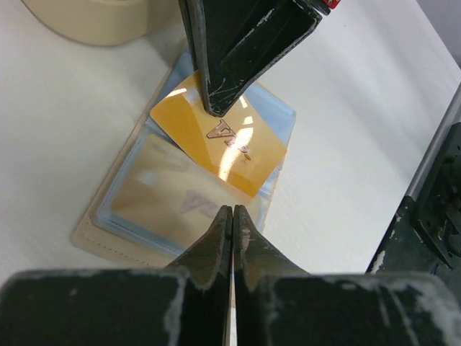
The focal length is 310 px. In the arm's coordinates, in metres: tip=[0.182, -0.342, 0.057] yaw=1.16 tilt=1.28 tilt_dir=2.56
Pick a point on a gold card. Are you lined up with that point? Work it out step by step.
Gold card: pixel (231, 143)
Where the gripper would land if it went straight down: (195, 229)
Gap right in the picture: about 0.016 m
Gap up in the picture: about 0.054 m
Picture right, in the arm's axes = (cos(yaw), sin(yaw)) = (cos(1.16), sin(1.16)) = (0.399, 0.917)
Picture up, in the arm's axes = (-sin(yaw), cos(yaw)) = (-0.917, 0.399)
Move = gap right * picture right + gap up * picture up = 0.016 * (0.399, 0.917) + 0.054 * (-0.917, 0.399) = (-0.043, 0.036) m
Goal = tip + move = (0.182, -0.342) + (-0.043, 0.036) = (0.139, -0.306) m
Length of the move = sqrt((-0.043)^2 + 0.036^2) = 0.056 m
Lined up (within 0.02 m)? 0.056 >= 0.02, so no
